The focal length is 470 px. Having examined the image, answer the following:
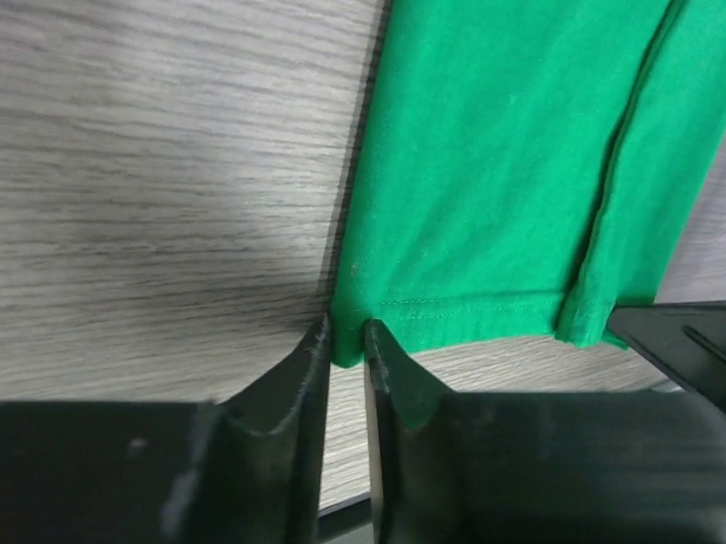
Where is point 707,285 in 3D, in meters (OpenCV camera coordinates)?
(0.253, 0.010, 0.339)

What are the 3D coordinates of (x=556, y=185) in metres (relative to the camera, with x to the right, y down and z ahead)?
(0.077, -0.035, 0.184)

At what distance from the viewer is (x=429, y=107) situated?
13.6 cm

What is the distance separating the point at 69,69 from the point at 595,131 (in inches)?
7.03

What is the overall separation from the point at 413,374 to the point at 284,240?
57 millimetres

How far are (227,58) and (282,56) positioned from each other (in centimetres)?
1.4

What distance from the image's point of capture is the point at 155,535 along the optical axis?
2.8 cm

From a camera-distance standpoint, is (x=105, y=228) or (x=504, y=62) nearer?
(x=105, y=228)

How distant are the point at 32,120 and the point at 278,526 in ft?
0.292

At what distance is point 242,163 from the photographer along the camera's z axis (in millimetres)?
117

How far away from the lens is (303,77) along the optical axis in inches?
4.62

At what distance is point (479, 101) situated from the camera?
0.147m

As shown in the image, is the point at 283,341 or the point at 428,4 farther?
the point at 283,341

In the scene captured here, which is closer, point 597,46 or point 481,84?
point 481,84

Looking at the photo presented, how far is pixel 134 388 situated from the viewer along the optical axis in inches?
4.89

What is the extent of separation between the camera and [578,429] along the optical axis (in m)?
0.033

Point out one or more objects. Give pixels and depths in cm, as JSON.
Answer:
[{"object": "green t-shirt", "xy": [501, 164], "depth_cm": 16.3}]

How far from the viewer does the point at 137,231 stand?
110mm
